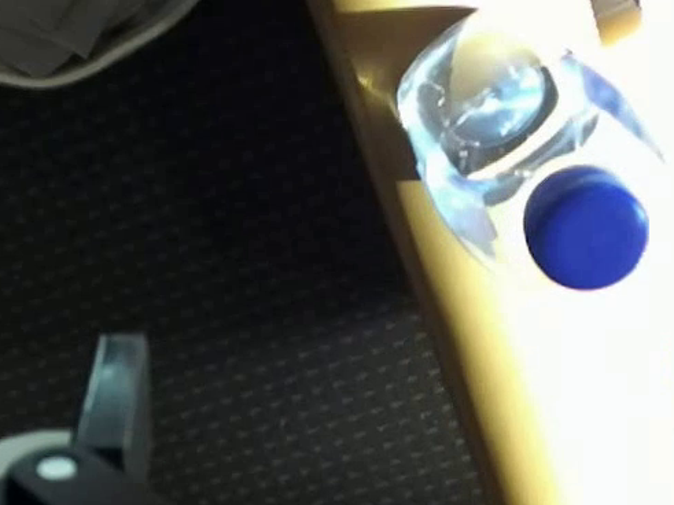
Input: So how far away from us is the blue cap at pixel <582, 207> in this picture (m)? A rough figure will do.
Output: 0.25 m
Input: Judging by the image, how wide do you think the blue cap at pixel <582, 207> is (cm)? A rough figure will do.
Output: 3 cm
